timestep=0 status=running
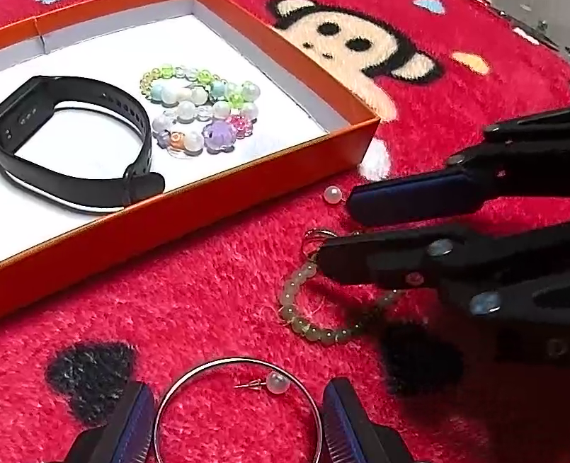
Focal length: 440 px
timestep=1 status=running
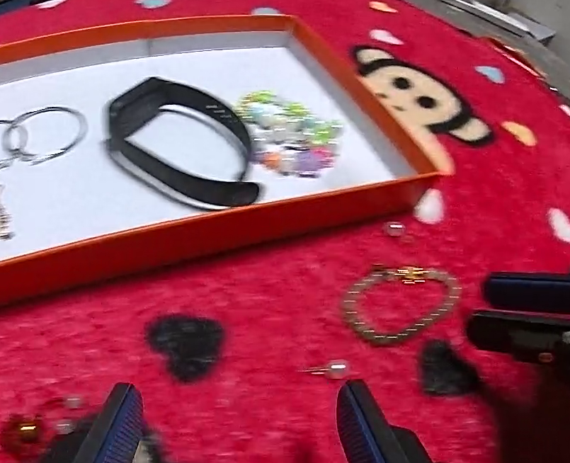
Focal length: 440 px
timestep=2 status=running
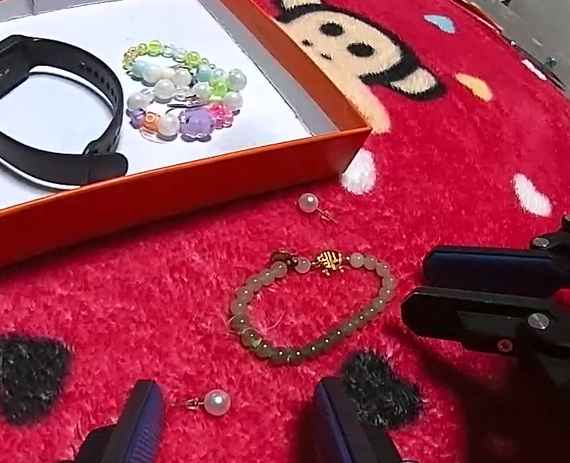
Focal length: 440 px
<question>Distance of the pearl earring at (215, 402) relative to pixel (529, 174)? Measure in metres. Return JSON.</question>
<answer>{"estimate_m": 0.235}</answer>
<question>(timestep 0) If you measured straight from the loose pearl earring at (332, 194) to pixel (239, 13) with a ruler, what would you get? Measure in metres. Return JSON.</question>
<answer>{"estimate_m": 0.142}</answer>
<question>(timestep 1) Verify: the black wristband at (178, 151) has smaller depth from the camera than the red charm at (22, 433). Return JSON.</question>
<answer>{"estimate": false}</answer>
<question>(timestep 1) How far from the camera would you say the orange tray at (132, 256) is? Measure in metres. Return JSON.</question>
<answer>{"estimate_m": 0.170}</answer>
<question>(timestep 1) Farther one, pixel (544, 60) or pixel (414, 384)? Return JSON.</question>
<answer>{"estimate": "pixel (544, 60)"}</answer>
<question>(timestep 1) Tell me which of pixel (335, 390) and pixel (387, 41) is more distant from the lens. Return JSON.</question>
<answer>{"estimate": "pixel (387, 41)"}</answer>
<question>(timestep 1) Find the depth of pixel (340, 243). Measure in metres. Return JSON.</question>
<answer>{"estimate_m": 0.221}</answer>
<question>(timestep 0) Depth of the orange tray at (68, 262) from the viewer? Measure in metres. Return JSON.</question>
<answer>{"estimate_m": 0.138}</answer>
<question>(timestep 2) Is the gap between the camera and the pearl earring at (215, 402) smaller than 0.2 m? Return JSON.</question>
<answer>{"estimate": true}</answer>
